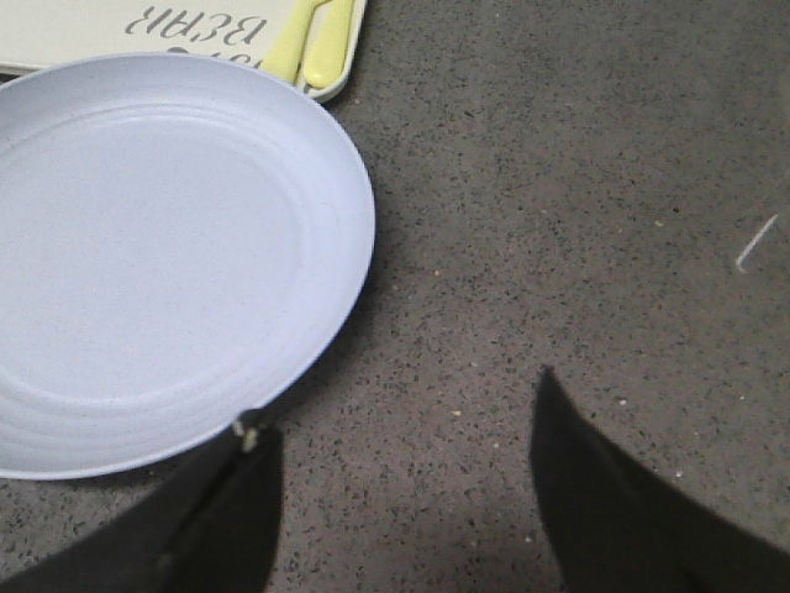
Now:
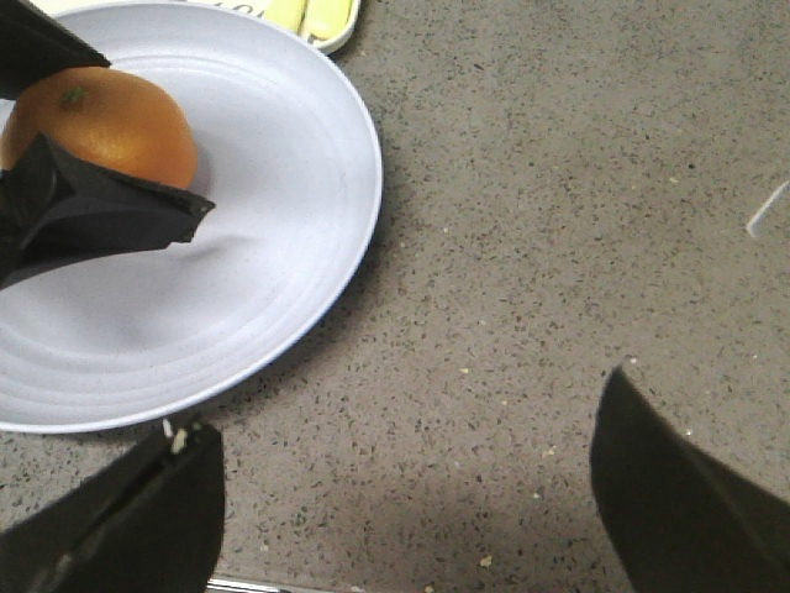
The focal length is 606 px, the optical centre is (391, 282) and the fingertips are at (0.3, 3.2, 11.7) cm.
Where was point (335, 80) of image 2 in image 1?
[329, 129]
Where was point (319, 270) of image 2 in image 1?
[314, 313]
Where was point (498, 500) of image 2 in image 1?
[490, 545]
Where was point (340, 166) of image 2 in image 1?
[334, 211]
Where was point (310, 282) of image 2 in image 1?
[305, 325]
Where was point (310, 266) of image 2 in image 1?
[305, 309]
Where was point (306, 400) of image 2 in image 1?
[300, 444]
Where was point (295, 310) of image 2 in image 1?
[289, 354]
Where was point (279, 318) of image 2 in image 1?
[273, 361]
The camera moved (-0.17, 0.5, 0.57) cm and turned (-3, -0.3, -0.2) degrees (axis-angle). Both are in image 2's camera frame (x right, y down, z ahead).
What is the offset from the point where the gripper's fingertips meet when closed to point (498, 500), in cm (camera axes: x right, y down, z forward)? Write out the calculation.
Same point in image 1: (490, 545)
Lens distortion: small
With the camera's turn undone = (490, 545) rotated by (3, 0.3, 0.2) degrees = (490, 509)
Parallax in y = 509 - 500 = 9 px, too small to triangulate
Depth by eye: about 22.8 cm
Right of the camera = (x - centre x) * depth / focal length = (498 - 391) * 22.8 / 606 = 4.0 cm
Down from the camera = (y - centre y) * depth / focal length = (500 - 282) * 22.8 / 606 = 8.2 cm
From the fingertips = (right, down, depth) - fingertips = (4.0, 8.2, 22.8) - (0.3, 3.2, 11.7) = (3.7, 5.0, 11.1) cm
Between the fingers? no
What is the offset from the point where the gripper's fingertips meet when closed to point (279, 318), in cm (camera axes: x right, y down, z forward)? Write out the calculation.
Same point in image 1: (273, 361)
Lens distortion: small, but there's too little parallax to triangulate reliably
Depth by eye: about 25.2 cm
Right of the camera = (x - centre x) * depth / focal length = (279 - 391) * 25.2 / 606 = -4.7 cm
Down from the camera = (y - centre y) * depth / focal length = (318 - 282) * 25.2 / 606 = 1.5 cm
From the fingertips = (right, down, depth) - fingertips = (-4.7, 1.5, 25.2) - (0.3, 3.2, 11.7) = (-5.0, -1.7, 13.5) cm
Between the fingers? no
